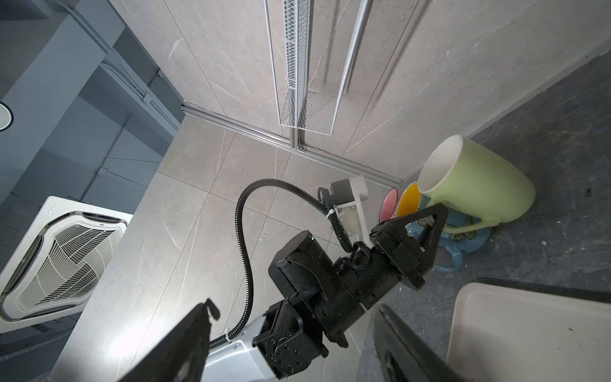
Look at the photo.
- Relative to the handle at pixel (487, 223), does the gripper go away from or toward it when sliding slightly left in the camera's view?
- away from
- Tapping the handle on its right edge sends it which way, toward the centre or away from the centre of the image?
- toward the centre
